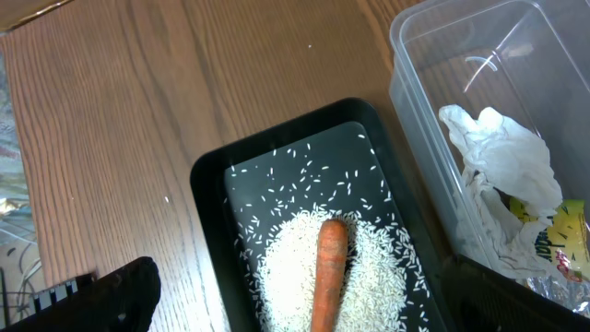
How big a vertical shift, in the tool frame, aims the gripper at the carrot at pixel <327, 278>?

down: 13.5 cm

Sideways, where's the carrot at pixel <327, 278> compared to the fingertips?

right: 2.8 cm

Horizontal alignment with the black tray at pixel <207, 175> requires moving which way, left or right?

left

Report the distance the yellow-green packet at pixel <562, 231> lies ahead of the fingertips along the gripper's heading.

about 13.4 cm

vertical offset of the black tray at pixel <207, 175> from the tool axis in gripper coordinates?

down: 7.0 cm

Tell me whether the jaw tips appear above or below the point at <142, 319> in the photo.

above

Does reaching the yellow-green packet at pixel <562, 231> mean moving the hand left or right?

right

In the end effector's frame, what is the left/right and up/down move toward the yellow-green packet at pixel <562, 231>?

right: 22.9 cm; down: 9.0 cm

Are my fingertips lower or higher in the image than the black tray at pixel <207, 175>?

lower

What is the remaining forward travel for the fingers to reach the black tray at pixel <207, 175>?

about 19.8 cm

